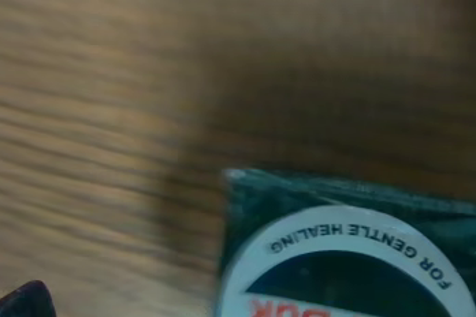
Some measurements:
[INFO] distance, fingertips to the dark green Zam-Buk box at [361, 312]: 2.2 cm.
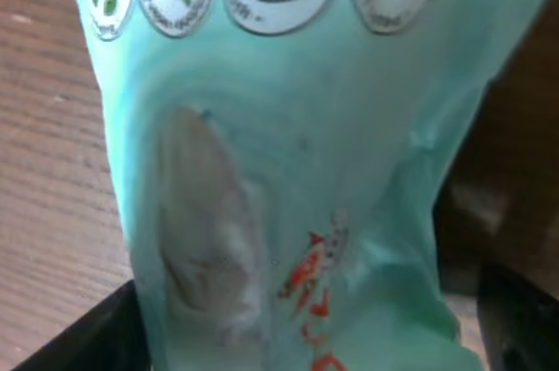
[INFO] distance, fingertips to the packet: 6.3 cm.
